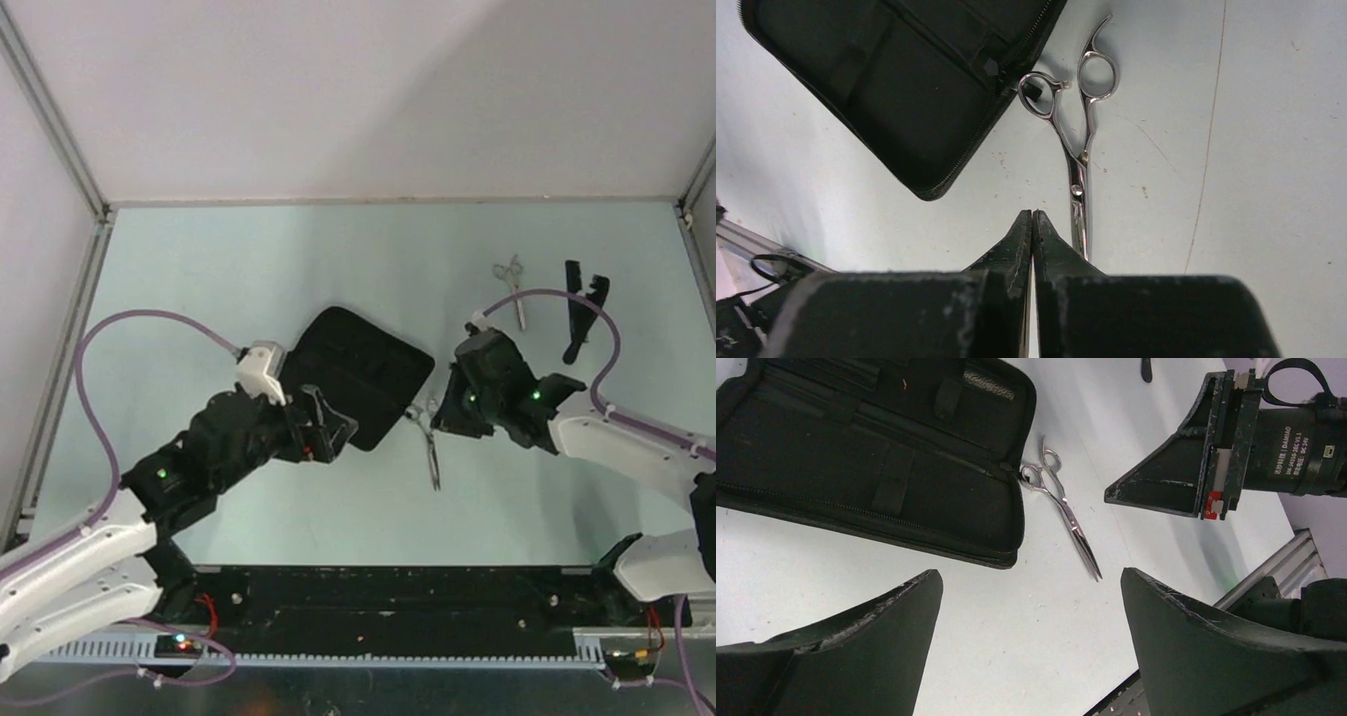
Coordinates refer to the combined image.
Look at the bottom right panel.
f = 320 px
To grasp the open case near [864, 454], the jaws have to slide left.
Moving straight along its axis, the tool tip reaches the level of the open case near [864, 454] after 0.122 m.
